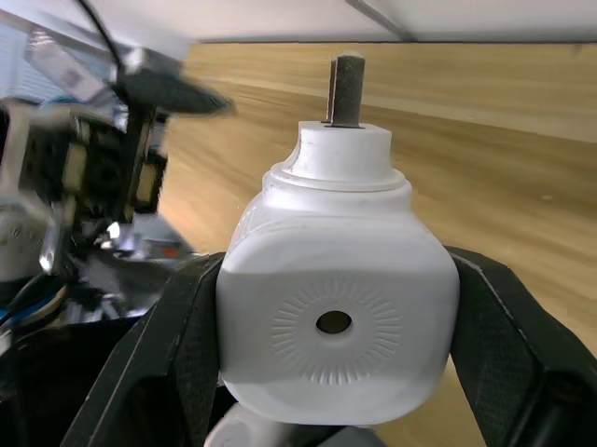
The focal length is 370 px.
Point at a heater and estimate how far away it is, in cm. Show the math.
Pixel: (336, 318)
Opposite edges: (338, 57), (338, 424)
Apparent span = 424 − 57 = 367 px
Real span ≈ 8.7 cm
Distance = focal length × real span / apparent span = 370 × 8.7 / 367 = 8.8 cm
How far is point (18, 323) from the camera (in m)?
0.301
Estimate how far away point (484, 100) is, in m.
0.244
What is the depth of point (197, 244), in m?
0.518
